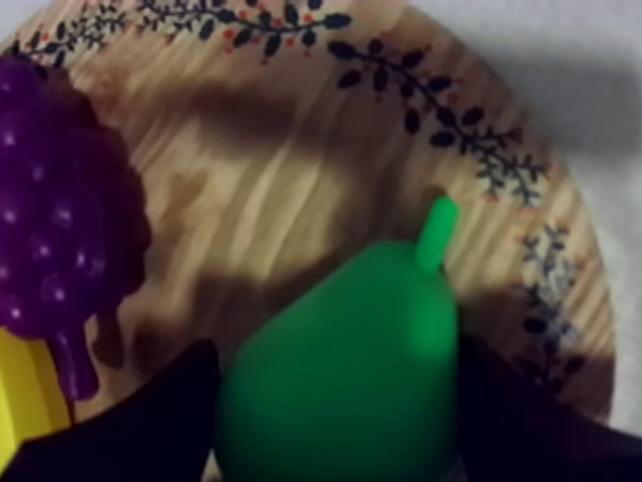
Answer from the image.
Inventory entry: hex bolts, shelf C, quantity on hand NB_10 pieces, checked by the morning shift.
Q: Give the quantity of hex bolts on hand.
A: NB_10 pieces
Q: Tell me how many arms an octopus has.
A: An octopus has eight arms.
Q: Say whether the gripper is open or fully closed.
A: The gripper is open, with its two dark fingers apart.
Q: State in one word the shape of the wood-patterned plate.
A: round
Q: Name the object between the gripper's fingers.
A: a green toy pear
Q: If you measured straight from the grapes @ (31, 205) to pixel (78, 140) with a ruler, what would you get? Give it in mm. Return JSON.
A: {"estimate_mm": 27}
